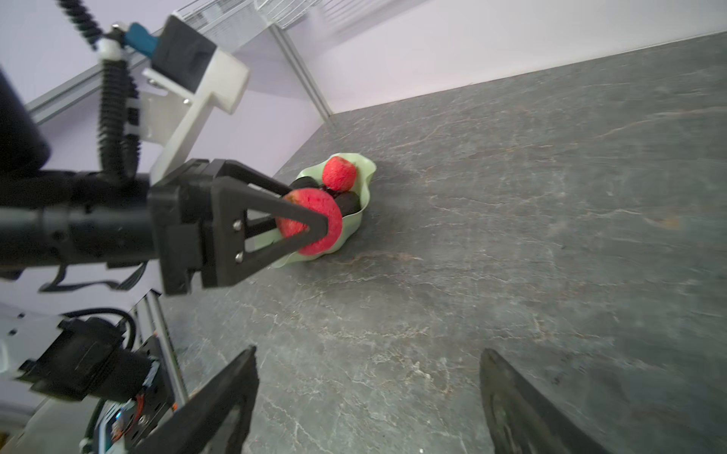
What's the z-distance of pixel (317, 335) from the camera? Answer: approx. 32.0cm
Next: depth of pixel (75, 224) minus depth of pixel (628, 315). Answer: approx. -4.5cm
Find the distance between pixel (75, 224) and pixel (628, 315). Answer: approx. 37.6cm
